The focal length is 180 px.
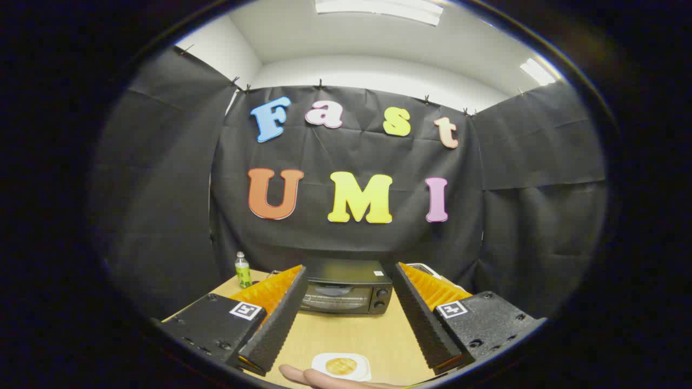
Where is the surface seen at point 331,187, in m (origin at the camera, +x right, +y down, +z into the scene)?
(-0.103, -0.091, 0.949)

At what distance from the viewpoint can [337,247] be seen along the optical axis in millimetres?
887

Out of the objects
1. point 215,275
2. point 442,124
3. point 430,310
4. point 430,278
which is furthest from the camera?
point 442,124

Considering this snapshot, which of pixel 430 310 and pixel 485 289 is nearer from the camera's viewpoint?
pixel 430 310

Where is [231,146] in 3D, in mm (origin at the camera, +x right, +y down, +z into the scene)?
(-736, -396, 861)

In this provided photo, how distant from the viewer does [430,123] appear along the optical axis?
103.1cm

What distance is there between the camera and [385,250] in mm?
912

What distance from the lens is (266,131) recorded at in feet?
3.05

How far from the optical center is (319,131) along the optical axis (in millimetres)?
969

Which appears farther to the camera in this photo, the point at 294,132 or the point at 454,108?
the point at 454,108

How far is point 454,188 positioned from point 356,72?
4.094 ft

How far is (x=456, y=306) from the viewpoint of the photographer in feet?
0.20

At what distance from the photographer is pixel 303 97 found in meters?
0.98

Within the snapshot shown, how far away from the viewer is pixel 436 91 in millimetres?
1069

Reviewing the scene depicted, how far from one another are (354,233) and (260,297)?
2.784ft

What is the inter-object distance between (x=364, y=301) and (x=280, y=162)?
0.88 m

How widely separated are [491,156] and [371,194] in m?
0.93
